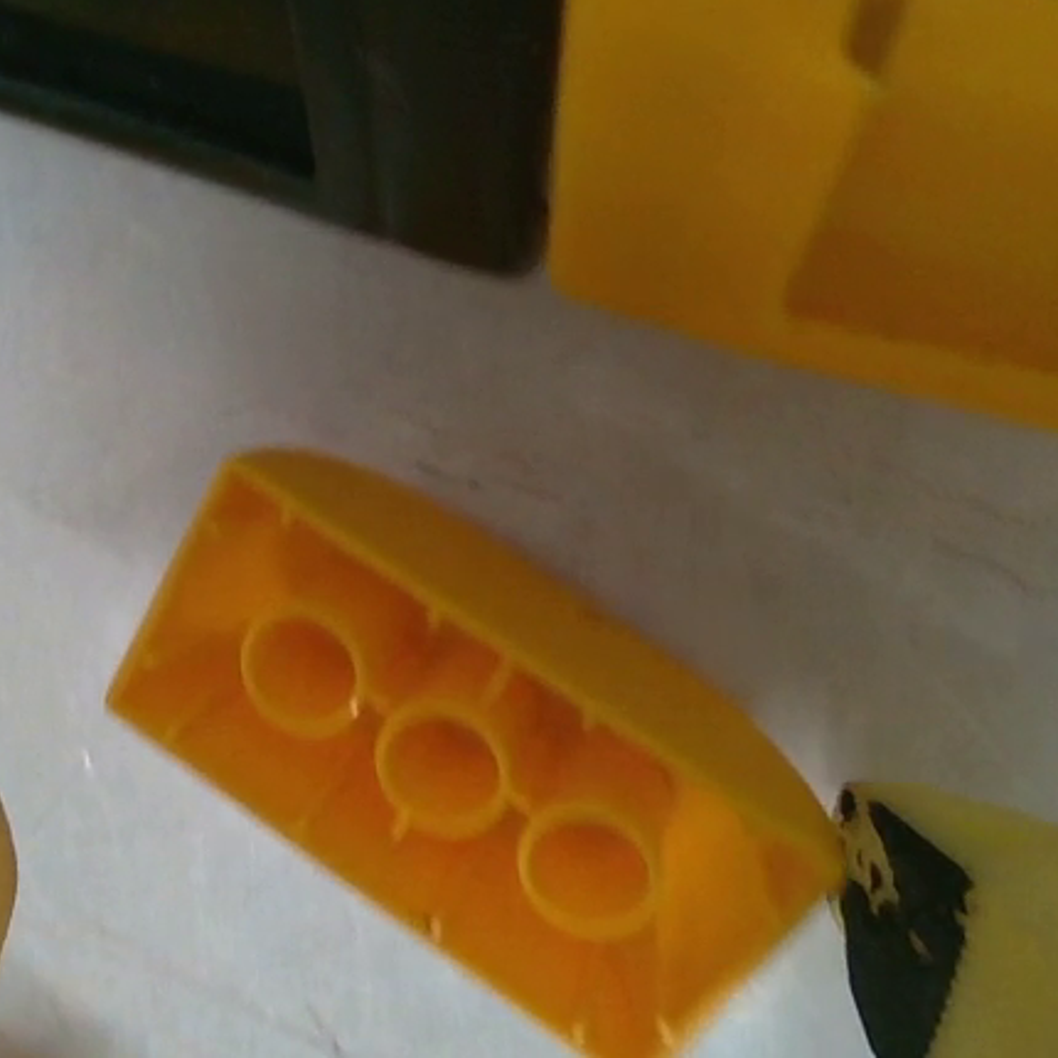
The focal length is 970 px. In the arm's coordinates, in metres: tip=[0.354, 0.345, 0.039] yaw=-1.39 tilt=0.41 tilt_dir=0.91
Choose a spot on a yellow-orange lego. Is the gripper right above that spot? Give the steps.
Yellow-orange lego: at (421, 707)
Spot straight below the gripper: (417, 834)
Gap right in the picture ~ 0.001 m
Gap up in the picture ~ 0.014 m
Picture right, in the arm's axes = (cos(yaw), sin(yaw)) = (cos(-1.39), sin(-1.39)) = (0.180, -0.984)
Picture up, in the arm's axes = (-sin(yaw), cos(yaw)) = (0.984, 0.180)
Move = gap right * picture right + gap up * picture up = 0.001 * (0.180, -0.984) + 0.014 * (0.984, 0.180) = (0.014, 0.002) m
Goal = tip + move = (0.354, 0.345) + (0.014, 0.002) = (0.368, 0.347) m
Distance to move = sqrt(0.014**2 + 0.002**2) = 0.014 m
Lined up (within 0.02 m)? 0.014 < 0.02, so yes
